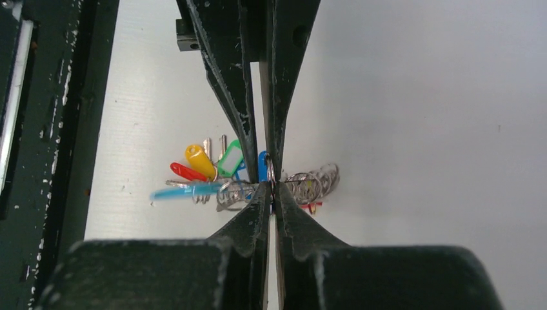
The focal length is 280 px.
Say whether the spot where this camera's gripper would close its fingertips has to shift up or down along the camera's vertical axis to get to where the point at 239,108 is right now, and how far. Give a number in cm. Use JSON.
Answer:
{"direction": "up", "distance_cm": 4.0}

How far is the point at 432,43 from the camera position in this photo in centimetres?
39.1

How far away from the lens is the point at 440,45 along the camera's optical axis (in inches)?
15.44

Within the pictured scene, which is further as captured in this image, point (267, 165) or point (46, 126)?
point (46, 126)

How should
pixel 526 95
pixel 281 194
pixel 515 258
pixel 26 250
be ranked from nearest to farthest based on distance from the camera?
pixel 281 194
pixel 26 250
pixel 515 258
pixel 526 95

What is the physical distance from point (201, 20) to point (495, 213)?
17.53 inches

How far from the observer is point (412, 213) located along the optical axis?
0.36m

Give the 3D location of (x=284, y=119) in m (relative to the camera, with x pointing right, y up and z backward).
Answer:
(0.004, 0.018, -0.141)

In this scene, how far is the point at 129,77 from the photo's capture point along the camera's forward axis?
33.4 cm

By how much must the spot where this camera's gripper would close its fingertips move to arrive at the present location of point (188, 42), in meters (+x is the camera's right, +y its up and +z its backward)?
(-0.051, 0.084, -0.016)

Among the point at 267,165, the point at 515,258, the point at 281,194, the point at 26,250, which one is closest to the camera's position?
the point at 281,194

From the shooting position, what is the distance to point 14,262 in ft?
0.97

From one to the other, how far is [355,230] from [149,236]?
249 mm

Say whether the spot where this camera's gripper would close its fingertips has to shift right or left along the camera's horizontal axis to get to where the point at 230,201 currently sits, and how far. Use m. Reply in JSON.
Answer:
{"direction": "left", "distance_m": 0.053}

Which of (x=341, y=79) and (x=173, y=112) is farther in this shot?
(x=341, y=79)

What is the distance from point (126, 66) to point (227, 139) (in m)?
0.15

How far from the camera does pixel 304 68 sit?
0.36 meters

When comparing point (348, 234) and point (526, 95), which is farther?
point (526, 95)

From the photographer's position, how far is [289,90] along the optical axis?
0.13 m

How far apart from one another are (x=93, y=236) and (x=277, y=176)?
0.898ft

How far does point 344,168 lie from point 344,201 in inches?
1.62

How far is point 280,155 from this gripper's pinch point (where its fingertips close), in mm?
17

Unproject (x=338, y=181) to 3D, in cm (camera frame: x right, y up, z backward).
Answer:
(7.9, -3.4, -35.4)

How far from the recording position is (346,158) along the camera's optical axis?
359 mm

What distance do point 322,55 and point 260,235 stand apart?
0.33 metres

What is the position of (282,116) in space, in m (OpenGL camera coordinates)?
(0.003, 0.019, -0.139)

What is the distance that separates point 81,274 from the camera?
3.1cm
